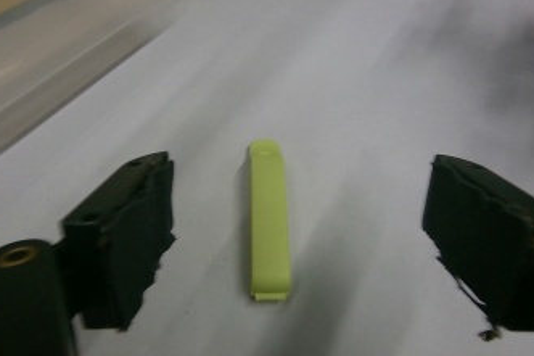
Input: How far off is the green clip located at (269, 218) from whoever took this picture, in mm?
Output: 126 mm
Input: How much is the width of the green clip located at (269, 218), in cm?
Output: 1.3 cm
